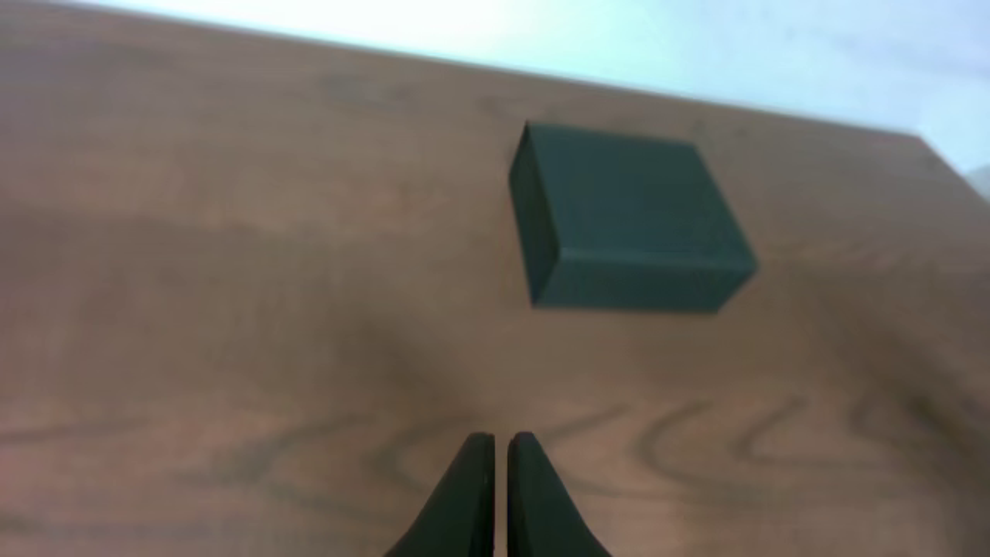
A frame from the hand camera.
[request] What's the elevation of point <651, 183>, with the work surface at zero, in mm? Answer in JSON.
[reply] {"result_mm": 82}
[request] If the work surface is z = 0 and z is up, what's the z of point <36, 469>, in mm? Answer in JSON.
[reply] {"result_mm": 0}
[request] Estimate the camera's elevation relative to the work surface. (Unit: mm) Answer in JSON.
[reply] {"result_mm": 368}
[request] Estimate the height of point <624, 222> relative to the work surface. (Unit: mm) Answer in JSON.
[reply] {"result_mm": 82}
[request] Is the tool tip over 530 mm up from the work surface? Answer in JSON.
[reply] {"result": false}
